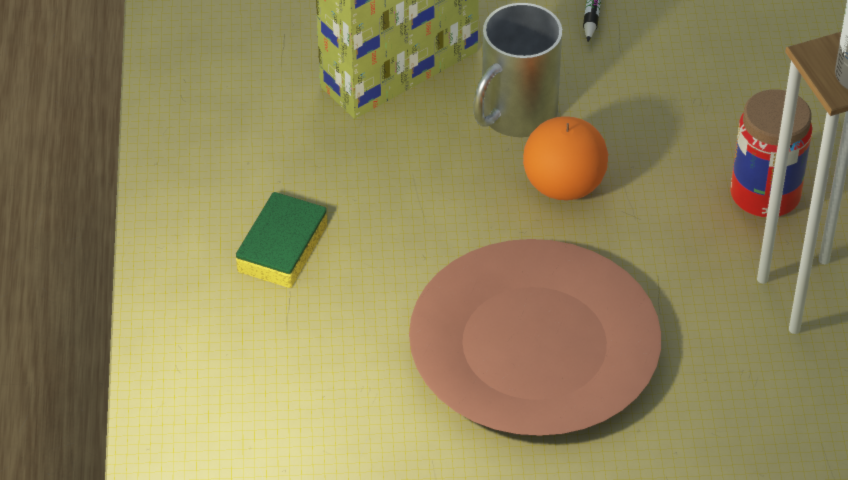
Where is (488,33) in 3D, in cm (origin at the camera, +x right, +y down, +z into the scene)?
(6.5, -20.8, 242.9)

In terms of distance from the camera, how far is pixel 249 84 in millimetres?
2517

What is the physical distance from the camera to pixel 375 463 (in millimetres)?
2196

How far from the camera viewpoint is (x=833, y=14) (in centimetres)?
258.4

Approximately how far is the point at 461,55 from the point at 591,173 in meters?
0.247

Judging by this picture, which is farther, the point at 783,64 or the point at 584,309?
the point at 783,64

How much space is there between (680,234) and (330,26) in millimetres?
407

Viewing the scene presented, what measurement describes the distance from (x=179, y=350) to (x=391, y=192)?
28.3cm

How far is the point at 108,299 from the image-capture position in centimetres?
330.1

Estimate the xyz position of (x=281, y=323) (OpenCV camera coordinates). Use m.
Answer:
(-0.136, 0.080, 2.305)

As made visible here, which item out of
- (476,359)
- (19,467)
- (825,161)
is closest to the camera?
(825,161)

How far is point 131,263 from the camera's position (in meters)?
2.355

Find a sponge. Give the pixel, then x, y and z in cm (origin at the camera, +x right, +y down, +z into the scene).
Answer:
(281,239), at (-13.8, 0.0, 233.9)

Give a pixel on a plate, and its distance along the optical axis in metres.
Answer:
(535, 337), 2.288 metres

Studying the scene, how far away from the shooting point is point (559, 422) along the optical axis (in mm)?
2209

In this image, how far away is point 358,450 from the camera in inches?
86.85

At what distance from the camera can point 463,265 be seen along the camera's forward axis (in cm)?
233.2

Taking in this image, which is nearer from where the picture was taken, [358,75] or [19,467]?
[358,75]

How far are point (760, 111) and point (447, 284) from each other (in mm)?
344
